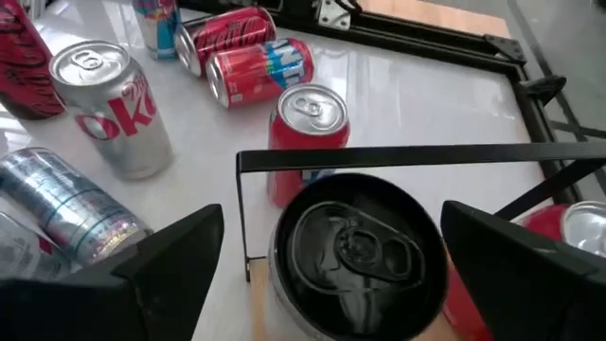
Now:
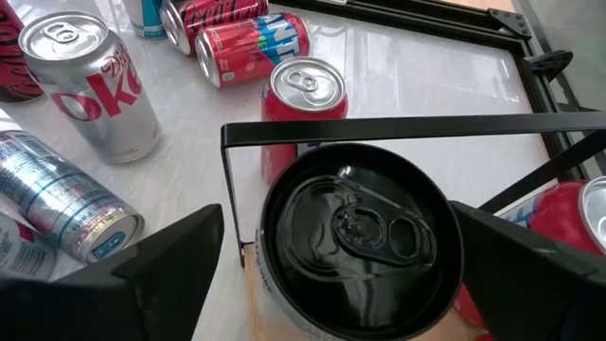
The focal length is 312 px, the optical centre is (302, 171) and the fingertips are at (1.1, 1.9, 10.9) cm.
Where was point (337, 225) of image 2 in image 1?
[339, 245]
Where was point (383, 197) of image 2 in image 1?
[380, 221]
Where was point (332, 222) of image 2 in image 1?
[335, 242]
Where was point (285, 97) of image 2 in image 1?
[291, 121]
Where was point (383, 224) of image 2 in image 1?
[379, 245]
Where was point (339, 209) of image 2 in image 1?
[341, 231]
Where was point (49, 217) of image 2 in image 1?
[67, 230]
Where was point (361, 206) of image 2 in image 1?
[360, 229]
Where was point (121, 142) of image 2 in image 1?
[135, 160]
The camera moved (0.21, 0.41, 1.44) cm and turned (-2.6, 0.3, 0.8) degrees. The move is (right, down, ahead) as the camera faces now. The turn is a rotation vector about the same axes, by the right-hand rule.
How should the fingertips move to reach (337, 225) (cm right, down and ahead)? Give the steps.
Match in image 1: (339, 245)
Lens distortion: small
Corrected for the turn = (339, 245) rotated by (2.6, -0.3, -0.8) degrees = (338, 230)
Parallax in y = 230 − 225 = 5 px, too small to triangulate
Estimated depth ≈ 9.2 cm
Right of the camera = (x − centre x) × depth ÷ focal length = (337 − 302) × 9.2 ÷ 312 = 1.0 cm
Down from the camera = (y − centre y) × depth ÷ focal length = (225 − 171) × 9.2 ÷ 312 = 1.6 cm
From the fingertips = (right, down, depth) − fingertips = (1.0, 1.6, 9.2) − (1.1, 1.9, 10.9) = (-0.1, -0.3, -1.7) cm
Would the fingertips close on that exact spot? yes
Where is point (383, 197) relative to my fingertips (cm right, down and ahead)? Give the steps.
Match in image 1: (380, 221)
Lens distortion: small
Corrected for the turn = (380, 221) rotated by (2.6, -0.3, -0.8) degrees = (378, 205)
Parallax in y = 205 − 197 = 8 px, too small to triangulate
Estimated depth ≈ 9.9 cm
Right of the camera = (x − centre x) × depth ÷ focal length = (383 − 302) × 9.9 ÷ 312 = 2.6 cm
Down from the camera = (y − centre y) × depth ÷ focal length = (197 − 171) × 9.9 ÷ 312 = 0.8 cm
From the fingertips = (right, down, depth) − fingertips = (2.6, 0.8, 9.9) − (1.1, 1.9, 10.9) = (1.5, -1.1, -1.0) cm
Would the fingertips close on that exact spot? maybe
